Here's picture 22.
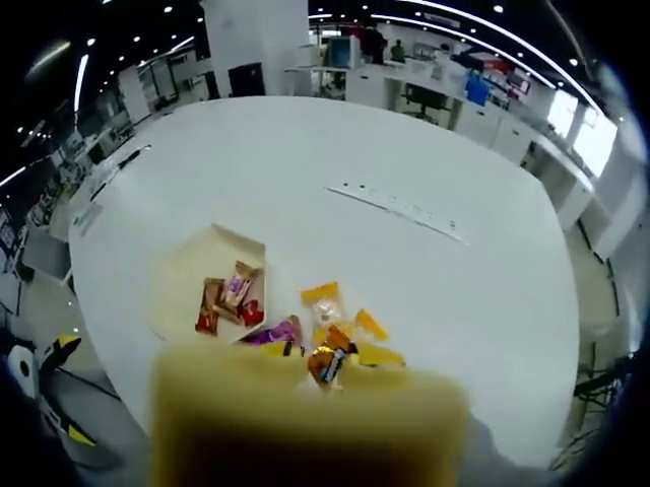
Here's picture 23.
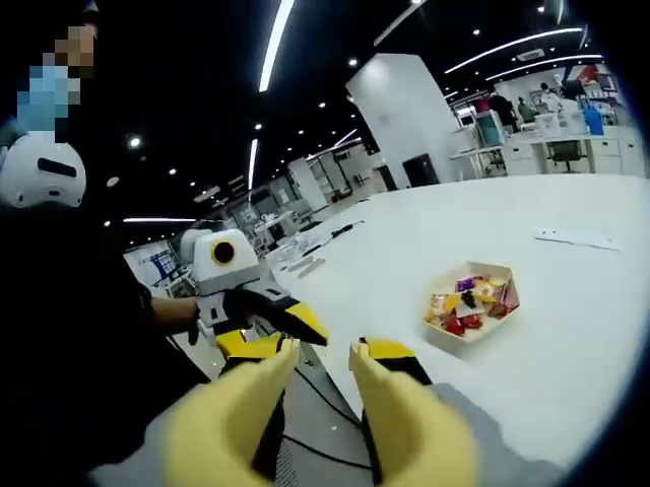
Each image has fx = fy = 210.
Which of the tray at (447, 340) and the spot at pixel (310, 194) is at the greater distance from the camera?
spot at pixel (310, 194)
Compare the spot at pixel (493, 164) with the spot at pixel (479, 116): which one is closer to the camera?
spot at pixel (479, 116)
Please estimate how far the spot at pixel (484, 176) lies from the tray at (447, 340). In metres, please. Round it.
3.34
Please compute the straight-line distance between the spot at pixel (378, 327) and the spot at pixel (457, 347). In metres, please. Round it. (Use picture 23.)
0.18
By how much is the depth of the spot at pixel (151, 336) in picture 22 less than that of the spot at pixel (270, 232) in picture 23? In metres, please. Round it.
5.49
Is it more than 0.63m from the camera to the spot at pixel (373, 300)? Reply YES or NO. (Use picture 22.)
NO.
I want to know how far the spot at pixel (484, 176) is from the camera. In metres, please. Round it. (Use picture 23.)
2.41
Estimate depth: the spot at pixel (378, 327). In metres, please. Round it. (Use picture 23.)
0.42
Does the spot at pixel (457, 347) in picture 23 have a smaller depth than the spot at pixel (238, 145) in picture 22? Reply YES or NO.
YES.
